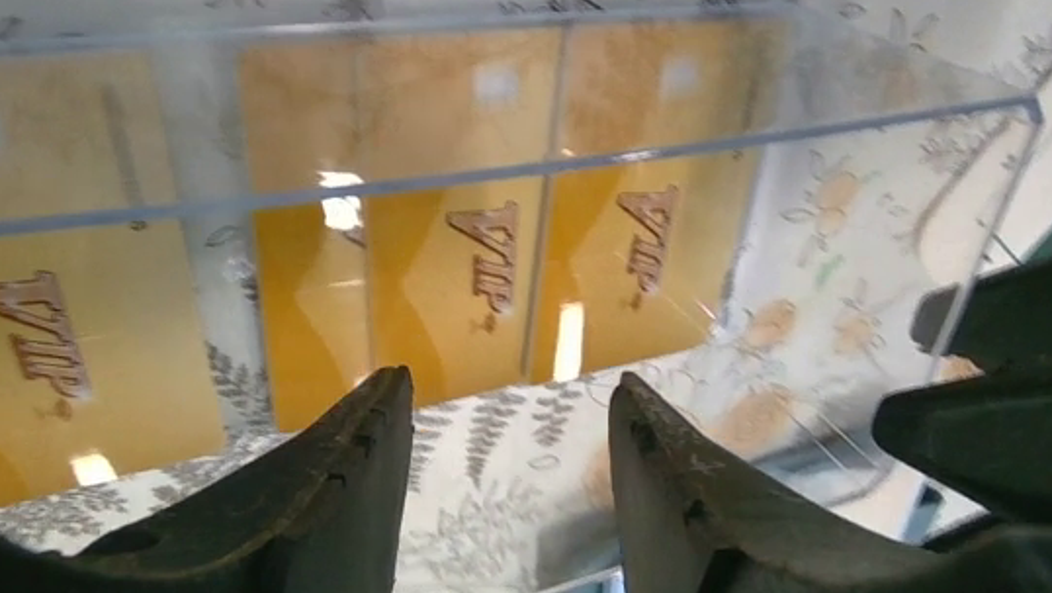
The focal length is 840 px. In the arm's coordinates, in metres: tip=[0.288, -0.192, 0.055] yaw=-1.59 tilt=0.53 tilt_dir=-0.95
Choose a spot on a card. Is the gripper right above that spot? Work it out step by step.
Card: at (22, 335)
Where the gripper would land: (430, 279)
Error right in the picture ≈ -0.076 m
Error up in the picture ≈ 0.008 m (measured in the arm's xy plane; from this camera angle, the point appears below the landing spot)
Picture right, in the arm's axes = (cos(yaw), sin(yaw)) = (cos(-1.59), sin(-1.59)) = (-0.019, -1.000)
Picture up, in the arm's axes = (-sin(yaw), cos(yaw)) = (1.000, -0.019)
Move = error right * picture right + error up * picture up = -0.076 * (-0.019, -1.000) + 0.008 * (1.000, -0.019) = (0.009, 0.076) m
Goal = tip + move = (0.288, -0.192) + (0.009, 0.076) = (0.297, -0.116) m
Distance to move = sqrt(0.009^2 + 0.076^2) = 0.077 m
Lined up (within 0.02 m)? 0.077 >= 0.02, so no
